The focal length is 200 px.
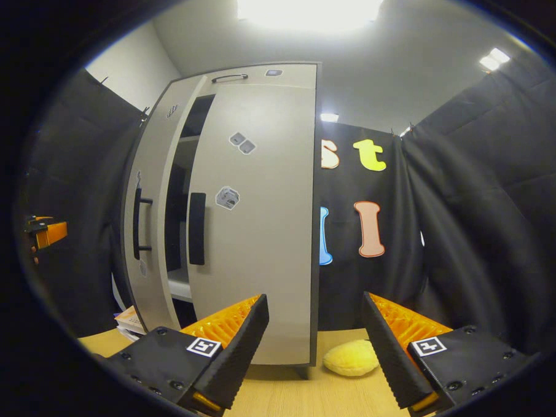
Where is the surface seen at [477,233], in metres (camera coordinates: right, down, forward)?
(0.799, 0.110, 0.484)

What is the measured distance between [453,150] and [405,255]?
0.69 m

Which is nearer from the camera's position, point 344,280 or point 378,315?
point 378,315

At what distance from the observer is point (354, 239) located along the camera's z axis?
0.87 meters

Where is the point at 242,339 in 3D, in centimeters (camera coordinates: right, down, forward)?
(-2.5, 8.3, 8.7)

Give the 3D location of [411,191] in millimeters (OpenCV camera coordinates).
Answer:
(750, -119, 932)

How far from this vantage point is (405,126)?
3.519 ft

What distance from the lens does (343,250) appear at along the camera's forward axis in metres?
0.86

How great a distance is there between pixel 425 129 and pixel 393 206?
0.59m

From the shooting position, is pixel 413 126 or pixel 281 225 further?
pixel 413 126

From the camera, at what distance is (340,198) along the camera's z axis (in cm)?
93.2

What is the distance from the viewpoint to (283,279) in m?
0.35

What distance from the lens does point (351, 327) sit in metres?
0.80

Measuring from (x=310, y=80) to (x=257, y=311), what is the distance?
0.63 meters

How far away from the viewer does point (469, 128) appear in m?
0.52

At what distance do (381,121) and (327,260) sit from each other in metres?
1.12

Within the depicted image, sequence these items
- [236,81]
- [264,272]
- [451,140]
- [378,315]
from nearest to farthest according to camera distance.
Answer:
[378,315], [264,272], [236,81], [451,140]

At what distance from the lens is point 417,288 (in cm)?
77.7

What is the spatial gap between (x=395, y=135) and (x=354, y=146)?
0.40 metres

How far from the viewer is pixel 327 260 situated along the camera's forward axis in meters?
0.86

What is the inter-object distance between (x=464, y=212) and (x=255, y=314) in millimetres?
940

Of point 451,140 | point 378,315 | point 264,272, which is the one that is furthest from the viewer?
point 451,140

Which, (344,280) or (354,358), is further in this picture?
(344,280)
